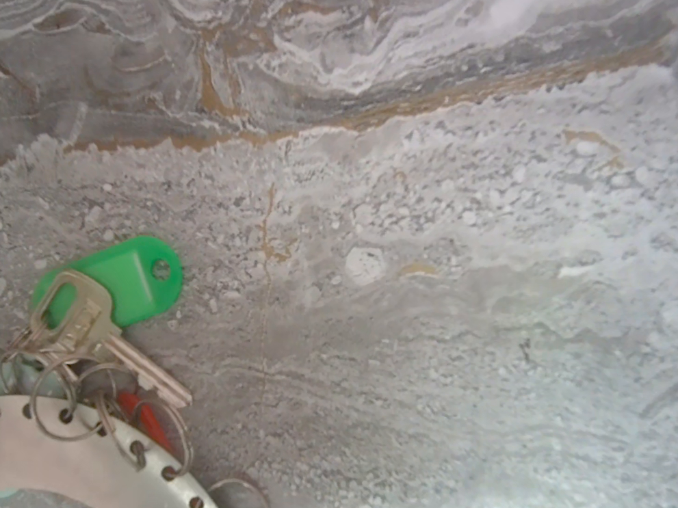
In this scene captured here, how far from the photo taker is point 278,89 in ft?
0.44

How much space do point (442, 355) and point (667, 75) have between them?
3.32 inches

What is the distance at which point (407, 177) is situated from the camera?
132mm

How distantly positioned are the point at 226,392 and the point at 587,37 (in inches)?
5.09

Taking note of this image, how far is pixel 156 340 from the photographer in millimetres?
130

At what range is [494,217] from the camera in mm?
132

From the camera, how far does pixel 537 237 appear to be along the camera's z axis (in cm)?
13.1

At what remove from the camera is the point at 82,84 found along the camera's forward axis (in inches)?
5.23

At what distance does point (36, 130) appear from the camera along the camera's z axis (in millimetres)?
132

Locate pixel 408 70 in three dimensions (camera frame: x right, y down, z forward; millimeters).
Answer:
(17, -45, 133)

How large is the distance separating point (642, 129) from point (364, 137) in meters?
0.07

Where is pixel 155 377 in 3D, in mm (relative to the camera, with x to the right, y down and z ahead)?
(-55, 34, 128)

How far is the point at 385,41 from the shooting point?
133 millimetres

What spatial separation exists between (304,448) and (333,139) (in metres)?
0.08

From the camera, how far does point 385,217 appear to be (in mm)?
132

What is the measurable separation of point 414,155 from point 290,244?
0.04 meters

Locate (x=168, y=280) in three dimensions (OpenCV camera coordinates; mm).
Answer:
(-51, 7, 129)

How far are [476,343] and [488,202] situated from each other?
35 mm
